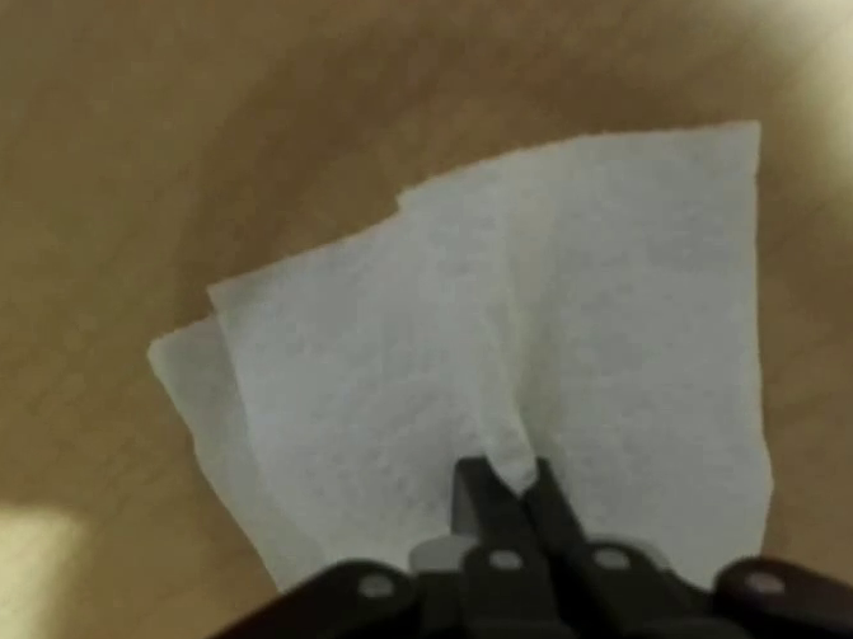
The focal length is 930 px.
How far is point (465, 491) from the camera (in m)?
0.155
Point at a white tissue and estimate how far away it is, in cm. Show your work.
Location: (350, 385)
Opposite edges: (157, 373), (758, 351)
Size in the image = √((758 - 157)² + (373 - 351)²) = 601 px
Physical size ≈ 11.5 cm
Distance from the camera = focal length · physical size / size in the image = 930 · 11.5 / 601 = 17.8 cm
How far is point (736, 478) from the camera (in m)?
0.180
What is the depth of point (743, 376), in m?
0.175
